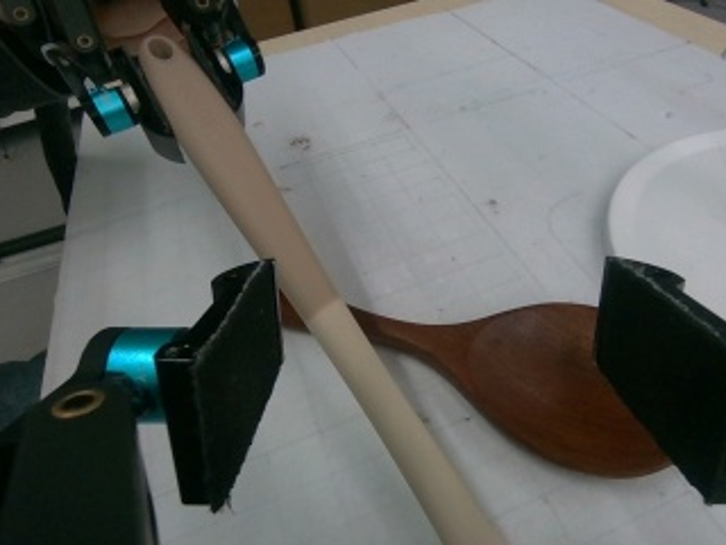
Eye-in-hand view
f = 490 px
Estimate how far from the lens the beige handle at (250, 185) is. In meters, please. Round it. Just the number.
0.17

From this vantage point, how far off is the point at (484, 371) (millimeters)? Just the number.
203

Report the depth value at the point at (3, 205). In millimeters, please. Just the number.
1583

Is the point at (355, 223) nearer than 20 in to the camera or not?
yes

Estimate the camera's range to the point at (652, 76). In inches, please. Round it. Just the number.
14

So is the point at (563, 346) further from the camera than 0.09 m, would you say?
yes

